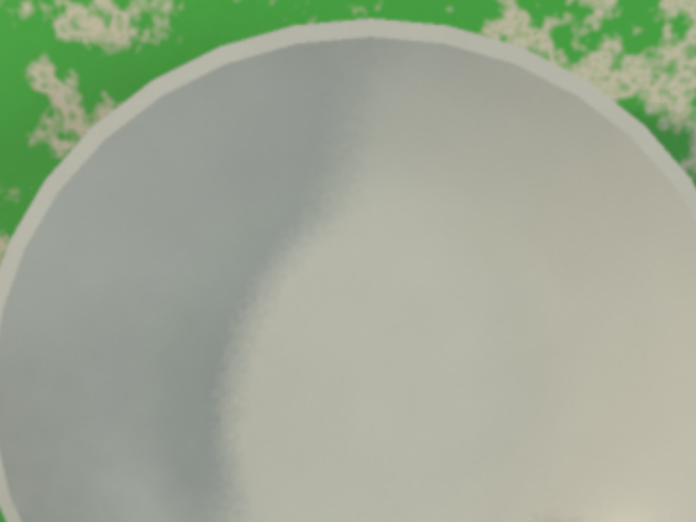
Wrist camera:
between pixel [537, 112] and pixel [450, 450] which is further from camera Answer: Pixel [450, 450] is further.
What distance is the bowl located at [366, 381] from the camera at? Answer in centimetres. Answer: The camera is 17.9cm from the bowl located at [366, 381].
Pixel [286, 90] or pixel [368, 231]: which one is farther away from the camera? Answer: I'd go with pixel [368, 231].
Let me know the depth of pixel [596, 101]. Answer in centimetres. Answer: About 14.2cm.
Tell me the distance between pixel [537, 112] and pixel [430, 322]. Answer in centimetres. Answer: Around 5.3cm.
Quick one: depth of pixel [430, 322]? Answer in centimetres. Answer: That's 17.6cm.
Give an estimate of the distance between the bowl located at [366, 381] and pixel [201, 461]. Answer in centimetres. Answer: Roughly 4.4cm.
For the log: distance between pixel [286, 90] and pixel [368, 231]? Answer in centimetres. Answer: The distance is about 3.8cm.
